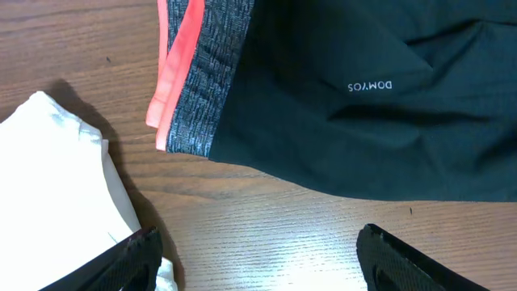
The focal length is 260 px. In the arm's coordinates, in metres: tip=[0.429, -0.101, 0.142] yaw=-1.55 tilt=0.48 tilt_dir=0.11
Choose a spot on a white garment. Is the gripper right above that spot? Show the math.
White garment: pixel (69, 217)
Spot straight below the gripper: (266, 184)
Offset right in the image ≈ -0.162 m
Offset up in the image ≈ -0.026 m
Image right, in the arm's axes = (cos(yaw), sin(yaw)) = (cos(-1.55), sin(-1.55)) = (0.021, -1.000)
Image up, in the arm's axes = (-sin(yaw), cos(yaw)) = (1.000, 0.021)
Move = offset right × image right + offset up × image up = -0.162 × (0.021, -1.000) + (-0.026) × (1.000, 0.021) = (-0.029, 0.161) m
Target = tip + move = (0.429, -0.101) + (-0.029, 0.161) = (0.400, 0.060) m
Length of the move = √((-0.029)² + 0.161²) = 0.164 m
Lined up (within 0.02 m)? 0.164 ≥ 0.02, so no
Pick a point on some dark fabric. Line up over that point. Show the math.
Dark fabric: pixel (370, 110)
Spot straight below the gripper: (266, 184)
Offset right in the image ≈ 0.093 m
Offset up in the image ≈ 0.069 m
Image right, in the arm's axes = (cos(yaw), sin(yaw)) = (cos(-1.55), sin(-1.55)) = (0.021, -1.000)
Image up, in the arm's axes = (-sin(yaw), cos(yaw)) = (1.000, 0.021)
Move = offset right × image right + offset up × image up = 0.093 × (0.021, -1.000) + 0.069 × (1.000, 0.021) = (0.071, -0.092) m
Target = tip + move = (0.429, -0.101) + (0.071, -0.092) = (0.500, -0.193) m
Length of the move = √(0.071² + (-0.092)²) = 0.116 m
Lined up before the move (within 0.02 m)? 0.116 ≥ 0.02, so no
